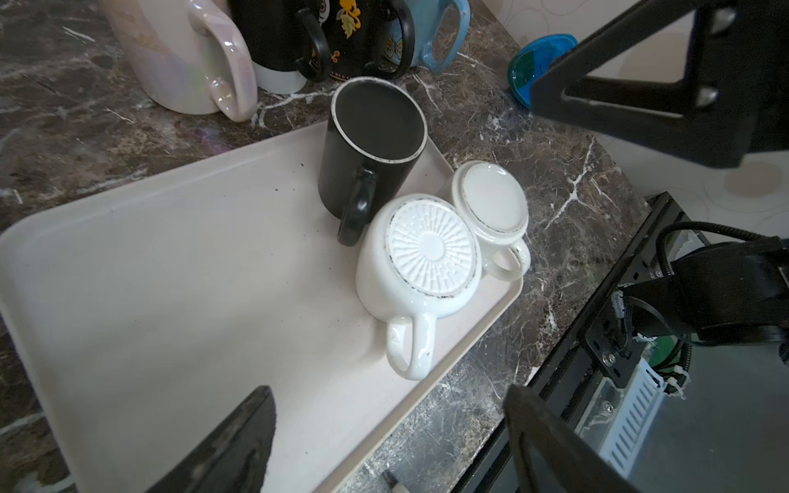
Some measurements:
- If the picture were flipped upside down, would the black mug at (376, 132) be above the white mug at (182, 42)? Return JSON.
- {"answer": "yes"}
- If the white mug at (182, 42) were turned to face away from the black mug at (376, 132), which way would it face in the image, left or right? Return JSON.
- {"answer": "left"}
- In a vertically flipped version of this photo, is the tray at (179, 291) on the left or right? Return JSON.
- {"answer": "left"}
- To keep a tool well away from the white mug at (182, 42), on which side of the black mug at (376, 132) should it wait, left or right in the image? Return JSON.
- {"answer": "right"}
- If you crop this photo from the bottom edge upward, is the white mug at (182, 42) the last of the two to be cut away, compared with the black mug at (376, 132)? Return JSON.
- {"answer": "yes"}
- Moving sideways, through which edge could the tray at (179, 291) leave the frame only after the longer trip: left or right? Return JSON.
- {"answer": "right"}
